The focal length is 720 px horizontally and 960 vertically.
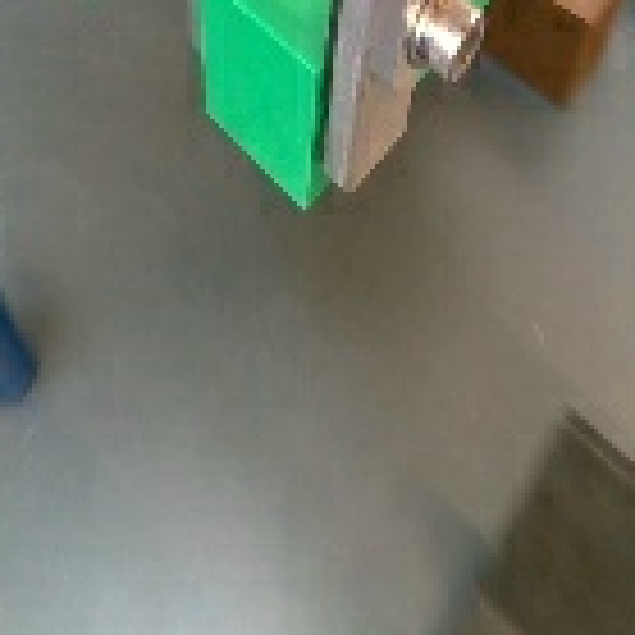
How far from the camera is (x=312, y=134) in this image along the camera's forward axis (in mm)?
136

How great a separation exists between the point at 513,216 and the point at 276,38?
0.12 meters

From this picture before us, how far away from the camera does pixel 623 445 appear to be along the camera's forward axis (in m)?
0.20

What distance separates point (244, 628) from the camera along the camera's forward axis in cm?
18.5

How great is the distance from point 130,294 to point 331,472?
74mm

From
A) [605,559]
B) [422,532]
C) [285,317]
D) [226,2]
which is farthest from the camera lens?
[285,317]

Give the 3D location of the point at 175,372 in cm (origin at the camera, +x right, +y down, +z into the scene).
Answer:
(-4.2, 1.2, 21.0)

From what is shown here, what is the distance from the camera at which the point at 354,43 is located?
0.12m

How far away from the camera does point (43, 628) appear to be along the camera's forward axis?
7.23 inches

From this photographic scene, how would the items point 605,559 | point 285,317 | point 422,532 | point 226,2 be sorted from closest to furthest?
point 226,2 → point 605,559 → point 422,532 → point 285,317

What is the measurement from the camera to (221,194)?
0.768ft

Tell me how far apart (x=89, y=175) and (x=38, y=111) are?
0.03 metres

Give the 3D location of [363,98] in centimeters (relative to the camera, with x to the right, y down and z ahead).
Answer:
(0.8, -2.9, 12.5)

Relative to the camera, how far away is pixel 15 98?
9.86 inches

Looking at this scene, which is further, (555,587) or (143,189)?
(143,189)

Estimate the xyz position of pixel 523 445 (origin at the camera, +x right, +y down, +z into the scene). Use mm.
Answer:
(55, 25, 204)

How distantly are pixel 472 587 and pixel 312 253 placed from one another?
0.09 m

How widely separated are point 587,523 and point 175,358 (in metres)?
0.11

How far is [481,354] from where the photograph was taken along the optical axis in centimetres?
21.4

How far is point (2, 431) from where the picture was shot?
0.20 metres

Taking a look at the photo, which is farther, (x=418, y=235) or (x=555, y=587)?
(x=418, y=235)

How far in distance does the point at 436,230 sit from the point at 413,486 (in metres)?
0.06

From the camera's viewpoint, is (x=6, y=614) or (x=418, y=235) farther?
(x=418, y=235)
